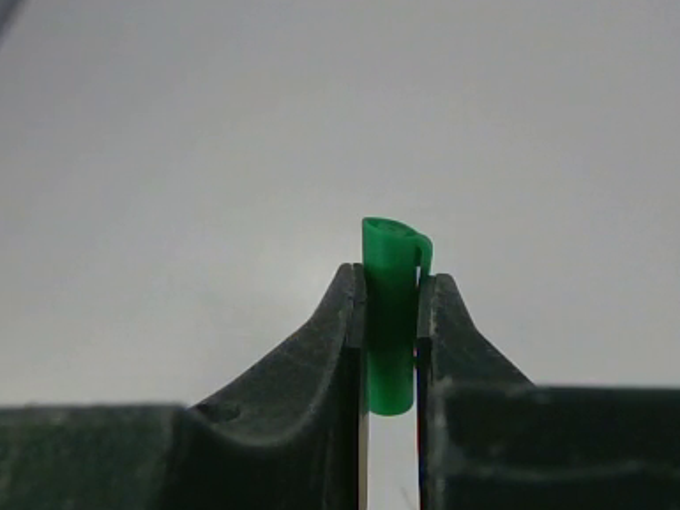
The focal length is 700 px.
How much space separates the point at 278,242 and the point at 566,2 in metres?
0.250

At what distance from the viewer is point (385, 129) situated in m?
0.466

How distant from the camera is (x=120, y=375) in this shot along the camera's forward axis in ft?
1.608

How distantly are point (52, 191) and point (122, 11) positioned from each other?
0.641 feet

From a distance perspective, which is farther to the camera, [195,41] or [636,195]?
[195,41]

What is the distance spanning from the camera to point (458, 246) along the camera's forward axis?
40.4 cm

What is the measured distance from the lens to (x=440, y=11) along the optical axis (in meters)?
0.486

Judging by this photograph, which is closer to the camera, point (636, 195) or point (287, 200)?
point (636, 195)

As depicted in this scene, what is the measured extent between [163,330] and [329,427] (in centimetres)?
42.9

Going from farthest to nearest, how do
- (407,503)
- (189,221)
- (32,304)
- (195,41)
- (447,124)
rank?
(195,41)
(32,304)
(189,221)
(447,124)
(407,503)

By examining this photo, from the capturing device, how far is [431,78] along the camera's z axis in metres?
0.464

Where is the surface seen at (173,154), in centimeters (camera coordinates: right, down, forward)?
(-12.8, -7.9, 55.9)

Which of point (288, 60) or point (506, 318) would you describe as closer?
point (506, 318)

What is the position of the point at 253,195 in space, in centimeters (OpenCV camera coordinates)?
(-6.0, -4.3, 50.1)

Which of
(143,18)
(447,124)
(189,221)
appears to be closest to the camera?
(447,124)

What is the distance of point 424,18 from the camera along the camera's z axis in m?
0.491

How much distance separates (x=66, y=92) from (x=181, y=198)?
0.719ft

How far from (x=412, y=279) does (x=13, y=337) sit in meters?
0.491

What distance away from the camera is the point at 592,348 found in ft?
1.122

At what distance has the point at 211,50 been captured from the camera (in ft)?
1.943

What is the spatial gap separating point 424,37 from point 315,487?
1.495 ft

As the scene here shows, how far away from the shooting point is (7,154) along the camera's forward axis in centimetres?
66.9

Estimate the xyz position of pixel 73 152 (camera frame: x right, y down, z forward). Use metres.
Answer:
(-0.226, -0.089, 0.623)
